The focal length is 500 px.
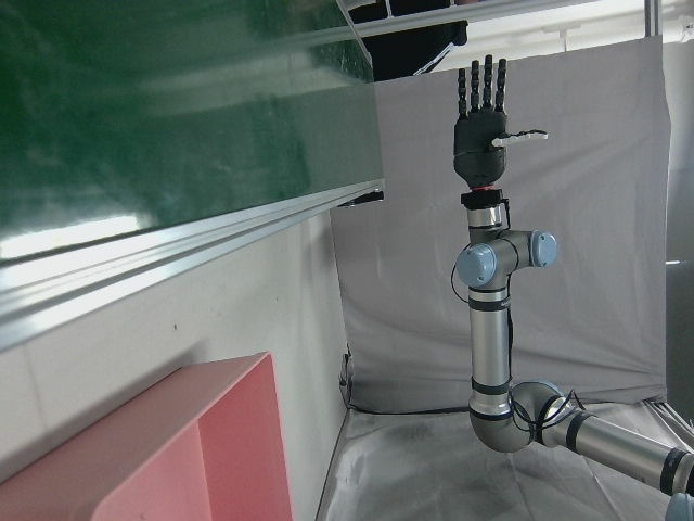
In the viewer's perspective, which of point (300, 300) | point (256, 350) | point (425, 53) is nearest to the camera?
point (256, 350)

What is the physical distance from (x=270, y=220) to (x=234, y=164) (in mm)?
56

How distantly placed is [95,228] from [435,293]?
139.2 centimetres

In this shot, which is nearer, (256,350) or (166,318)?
(166,318)

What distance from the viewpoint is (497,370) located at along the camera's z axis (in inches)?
40.23

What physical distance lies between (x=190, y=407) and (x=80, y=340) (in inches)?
4.23

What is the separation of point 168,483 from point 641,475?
87.3 centimetres

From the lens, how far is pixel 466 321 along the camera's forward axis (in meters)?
1.500

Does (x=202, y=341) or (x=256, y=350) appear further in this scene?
(x=256, y=350)

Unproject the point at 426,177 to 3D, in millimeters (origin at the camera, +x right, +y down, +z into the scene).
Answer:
(225, -238, 1441)

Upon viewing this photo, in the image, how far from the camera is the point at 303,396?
104.6cm

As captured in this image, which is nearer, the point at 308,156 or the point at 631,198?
the point at 308,156

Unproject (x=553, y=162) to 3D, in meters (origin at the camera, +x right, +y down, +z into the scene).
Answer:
(0.569, -0.272, 1.391)

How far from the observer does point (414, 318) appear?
1.527 meters

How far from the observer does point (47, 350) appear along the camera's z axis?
0.383 m

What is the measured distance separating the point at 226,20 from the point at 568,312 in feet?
4.601

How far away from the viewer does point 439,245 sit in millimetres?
1469

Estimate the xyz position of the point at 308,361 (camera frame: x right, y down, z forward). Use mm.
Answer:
(-89, 226, 1110)

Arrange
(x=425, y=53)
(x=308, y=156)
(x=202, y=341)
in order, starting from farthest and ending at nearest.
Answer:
(x=425, y=53) > (x=202, y=341) > (x=308, y=156)

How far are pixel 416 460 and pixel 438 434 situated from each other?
13.3 centimetres

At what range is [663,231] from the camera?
137.2cm

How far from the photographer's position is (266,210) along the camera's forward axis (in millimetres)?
305

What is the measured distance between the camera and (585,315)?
1447 mm
